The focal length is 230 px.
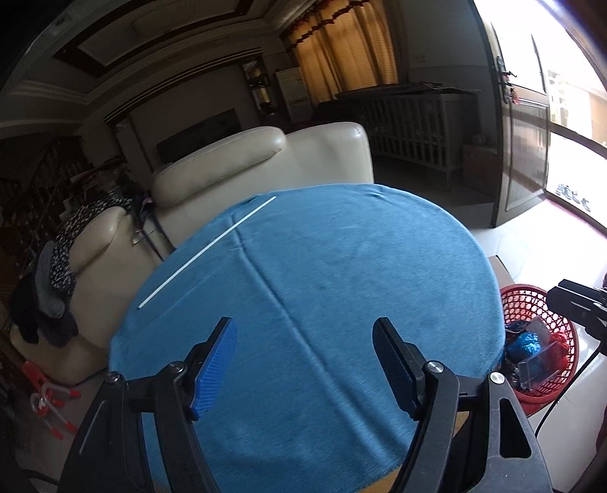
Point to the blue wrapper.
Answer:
(526,341)

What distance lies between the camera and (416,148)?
175.7cm

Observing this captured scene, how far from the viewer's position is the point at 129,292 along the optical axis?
775 mm

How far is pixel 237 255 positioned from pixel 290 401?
392 mm

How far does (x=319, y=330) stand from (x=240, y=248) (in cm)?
33.8

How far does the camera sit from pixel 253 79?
3551 millimetres

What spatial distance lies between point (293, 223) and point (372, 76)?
3.00 metres

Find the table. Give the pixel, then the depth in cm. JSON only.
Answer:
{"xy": [342, 266], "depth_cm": 43.0}

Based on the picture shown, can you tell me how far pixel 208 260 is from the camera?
58.7 cm

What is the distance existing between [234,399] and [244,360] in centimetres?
6.6

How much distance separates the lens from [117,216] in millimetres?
706

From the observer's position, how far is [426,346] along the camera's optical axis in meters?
0.26

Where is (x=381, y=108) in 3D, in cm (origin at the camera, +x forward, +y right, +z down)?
(184.6, 76.7, -149.5)

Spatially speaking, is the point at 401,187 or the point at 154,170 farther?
the point at 154,170

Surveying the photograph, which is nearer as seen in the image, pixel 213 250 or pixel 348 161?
pixel 213 250

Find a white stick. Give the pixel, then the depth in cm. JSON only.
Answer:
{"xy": [210, 245], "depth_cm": 65.1}

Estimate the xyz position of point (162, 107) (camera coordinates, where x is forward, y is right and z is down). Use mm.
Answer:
(3127, -2691, -2918)

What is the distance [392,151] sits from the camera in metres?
2.07

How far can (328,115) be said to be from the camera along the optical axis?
344.7 cm

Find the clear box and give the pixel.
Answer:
(539, 367)

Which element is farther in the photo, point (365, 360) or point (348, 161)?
point (348, 161)
